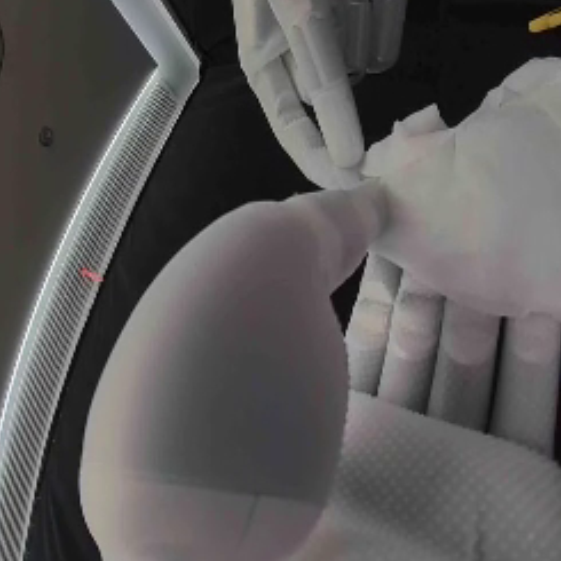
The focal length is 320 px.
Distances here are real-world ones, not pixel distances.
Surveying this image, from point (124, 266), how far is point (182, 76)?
2.652ft

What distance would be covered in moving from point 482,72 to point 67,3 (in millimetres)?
1541

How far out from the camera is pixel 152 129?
1.352 meters

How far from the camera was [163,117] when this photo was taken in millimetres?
1378

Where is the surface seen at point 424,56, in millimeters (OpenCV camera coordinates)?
(399, -503, 713)

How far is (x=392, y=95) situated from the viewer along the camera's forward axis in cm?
74.6

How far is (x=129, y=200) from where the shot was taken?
4.383 feet

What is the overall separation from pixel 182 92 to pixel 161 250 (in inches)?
29.05

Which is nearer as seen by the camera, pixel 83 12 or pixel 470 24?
pixel 470 24

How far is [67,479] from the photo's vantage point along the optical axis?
98.4cm

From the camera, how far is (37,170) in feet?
3.324

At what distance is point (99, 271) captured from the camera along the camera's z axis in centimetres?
128.1

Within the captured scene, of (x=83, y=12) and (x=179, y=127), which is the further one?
(x=179, y=127)

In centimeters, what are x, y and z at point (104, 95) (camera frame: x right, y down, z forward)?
(-79.6, -63.5, 115.7)

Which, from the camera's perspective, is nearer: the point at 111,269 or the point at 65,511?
the point at 65,511

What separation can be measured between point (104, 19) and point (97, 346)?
1129 millimetres

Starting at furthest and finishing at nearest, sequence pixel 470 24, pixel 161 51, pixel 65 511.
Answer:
pixel 161 51
pixel 65 511
pixel 470 24

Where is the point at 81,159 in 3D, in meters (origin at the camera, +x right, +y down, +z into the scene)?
(-0.867, -0.397, 1.147)

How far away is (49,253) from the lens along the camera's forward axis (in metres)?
1.113

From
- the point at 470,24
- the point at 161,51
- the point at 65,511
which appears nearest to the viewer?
the point at 470,24

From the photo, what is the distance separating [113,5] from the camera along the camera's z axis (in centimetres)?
107.0

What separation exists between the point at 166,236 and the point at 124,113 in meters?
0.566

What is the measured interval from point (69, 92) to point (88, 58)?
14.7 centimetres
